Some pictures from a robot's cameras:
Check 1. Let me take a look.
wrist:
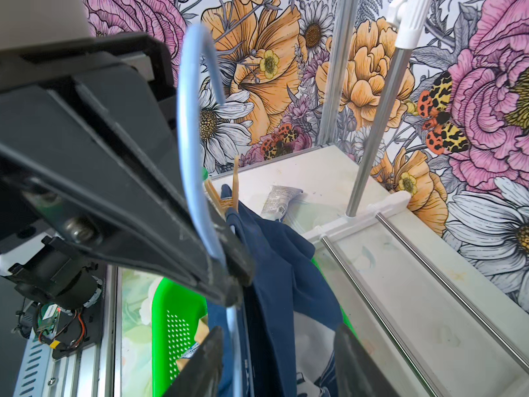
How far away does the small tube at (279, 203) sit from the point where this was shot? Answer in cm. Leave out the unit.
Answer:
56.0
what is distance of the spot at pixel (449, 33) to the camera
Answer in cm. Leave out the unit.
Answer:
41.2
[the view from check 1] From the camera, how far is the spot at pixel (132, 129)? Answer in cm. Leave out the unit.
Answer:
7.4
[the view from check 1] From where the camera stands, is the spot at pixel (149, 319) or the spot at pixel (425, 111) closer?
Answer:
spot at pixel (149, 319)
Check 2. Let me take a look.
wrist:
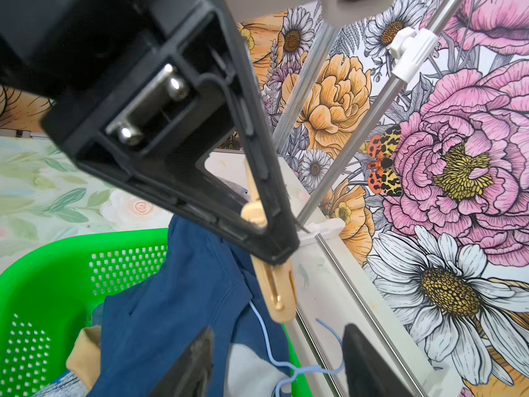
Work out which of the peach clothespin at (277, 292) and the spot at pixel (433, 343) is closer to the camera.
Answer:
peach clothespin at (277, 292)
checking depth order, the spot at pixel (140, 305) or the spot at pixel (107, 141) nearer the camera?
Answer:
spot at pixel (107, 141)
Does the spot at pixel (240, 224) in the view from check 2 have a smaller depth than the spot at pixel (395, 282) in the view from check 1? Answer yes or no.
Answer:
yes
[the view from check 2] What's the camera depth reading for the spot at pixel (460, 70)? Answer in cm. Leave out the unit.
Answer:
40.6
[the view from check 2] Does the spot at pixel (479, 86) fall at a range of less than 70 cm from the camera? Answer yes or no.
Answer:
yes
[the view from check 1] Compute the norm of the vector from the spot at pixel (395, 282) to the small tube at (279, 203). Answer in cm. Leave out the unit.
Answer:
30.5
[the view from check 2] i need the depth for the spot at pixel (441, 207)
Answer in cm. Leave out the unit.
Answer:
43.3
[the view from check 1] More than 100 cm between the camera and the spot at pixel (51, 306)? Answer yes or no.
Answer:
no
